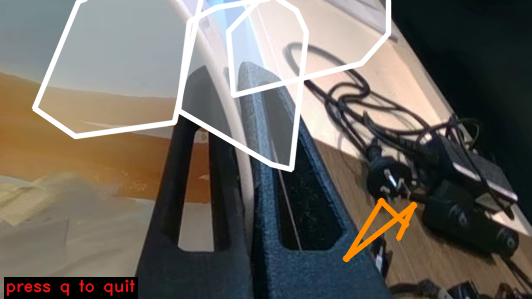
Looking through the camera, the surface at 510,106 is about 83.5 cm away.
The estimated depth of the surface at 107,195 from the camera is 14.3 cm.
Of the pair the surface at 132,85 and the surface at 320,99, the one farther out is the surface at 320,99.
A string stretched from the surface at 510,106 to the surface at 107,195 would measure 79.8 cm.
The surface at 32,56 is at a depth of 14.3 cm.
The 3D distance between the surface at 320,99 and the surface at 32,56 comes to 40.8 cm.
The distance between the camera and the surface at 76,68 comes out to 14.4 cm.
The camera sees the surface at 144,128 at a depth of 14.2 cm.
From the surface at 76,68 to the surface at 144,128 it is 2.6 cm.
